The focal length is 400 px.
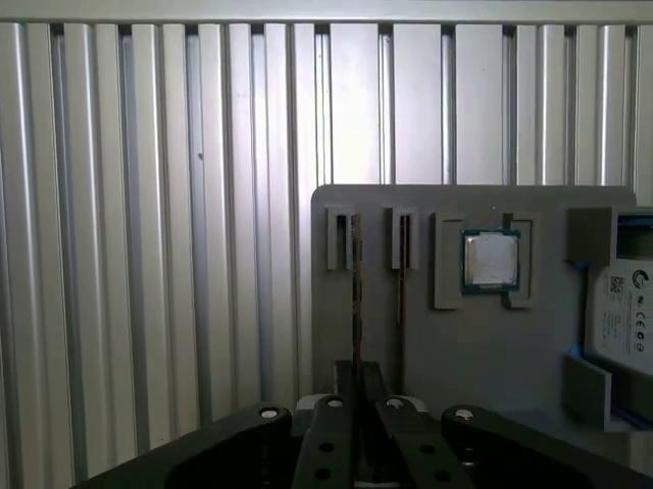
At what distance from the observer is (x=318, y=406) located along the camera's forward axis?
0.361 ft

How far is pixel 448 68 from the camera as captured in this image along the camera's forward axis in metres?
0.251

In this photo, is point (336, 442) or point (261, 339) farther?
point (261, 339)

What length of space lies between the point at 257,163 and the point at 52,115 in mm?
127

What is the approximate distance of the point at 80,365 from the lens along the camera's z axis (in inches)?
9.88

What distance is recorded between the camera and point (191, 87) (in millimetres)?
246

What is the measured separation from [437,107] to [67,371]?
28.5cm

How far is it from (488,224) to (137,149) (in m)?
0.220

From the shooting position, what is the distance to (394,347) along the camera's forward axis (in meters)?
0.249

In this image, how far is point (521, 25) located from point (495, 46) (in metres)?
0.021

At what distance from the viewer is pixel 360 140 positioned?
0.821ft

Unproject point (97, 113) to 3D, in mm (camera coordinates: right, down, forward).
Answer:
(-140, -83, 244)

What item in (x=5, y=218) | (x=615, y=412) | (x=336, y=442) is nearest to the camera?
(x=336, y=442)

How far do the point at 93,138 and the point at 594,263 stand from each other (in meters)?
0.313

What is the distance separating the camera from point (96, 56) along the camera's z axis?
24.3cm

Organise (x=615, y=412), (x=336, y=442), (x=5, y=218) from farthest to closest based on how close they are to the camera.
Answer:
(x=5, y=218) > (x=615, y=412) > (x=336, y=442)

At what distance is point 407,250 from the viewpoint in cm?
22.8

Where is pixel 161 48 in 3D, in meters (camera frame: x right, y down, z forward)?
(-0.101, -0.123, 0.244)

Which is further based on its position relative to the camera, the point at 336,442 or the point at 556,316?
the point at 556,316

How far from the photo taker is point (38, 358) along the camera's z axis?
0.817 feet

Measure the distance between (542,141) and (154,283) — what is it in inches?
10.27

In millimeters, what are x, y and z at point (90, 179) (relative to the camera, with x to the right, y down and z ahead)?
(-145, -43, 245)

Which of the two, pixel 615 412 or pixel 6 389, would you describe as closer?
pixel 615 412
